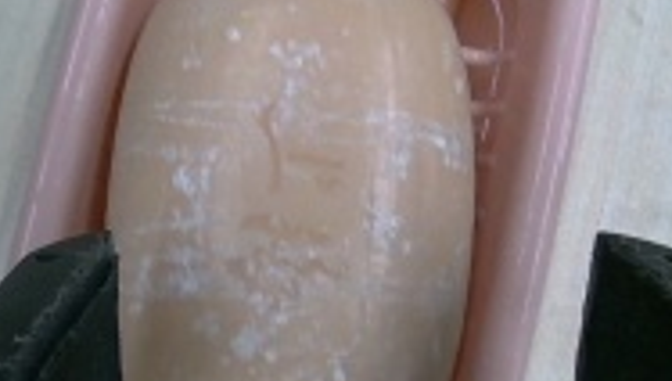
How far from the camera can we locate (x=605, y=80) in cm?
16.7

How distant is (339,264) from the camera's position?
113 millimetres

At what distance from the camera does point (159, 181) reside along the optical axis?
0.115m

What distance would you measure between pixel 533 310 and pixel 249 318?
4.9 centimetres

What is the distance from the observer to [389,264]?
114 mm

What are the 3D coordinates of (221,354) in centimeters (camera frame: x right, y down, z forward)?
(-1.7, 2.4, 11.1)

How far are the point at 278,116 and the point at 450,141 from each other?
0.027 metres

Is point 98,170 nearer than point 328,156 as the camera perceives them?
No

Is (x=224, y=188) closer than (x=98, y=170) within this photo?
Yes

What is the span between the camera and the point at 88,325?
0.078 m

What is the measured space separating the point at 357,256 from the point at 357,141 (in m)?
0.017

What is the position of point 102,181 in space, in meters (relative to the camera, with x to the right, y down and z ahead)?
(-0.042, -0.002, 0.137)

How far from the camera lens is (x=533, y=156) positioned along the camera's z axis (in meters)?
0.135

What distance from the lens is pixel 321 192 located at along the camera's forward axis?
0.374 feet

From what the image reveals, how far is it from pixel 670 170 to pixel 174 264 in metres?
0.107

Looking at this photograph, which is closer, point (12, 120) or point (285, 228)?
point (285, 228)

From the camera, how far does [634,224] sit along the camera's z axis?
16.3 centimetres

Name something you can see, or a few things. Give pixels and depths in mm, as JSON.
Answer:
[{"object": "pink soap dish", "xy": [551, 37], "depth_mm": 140}]
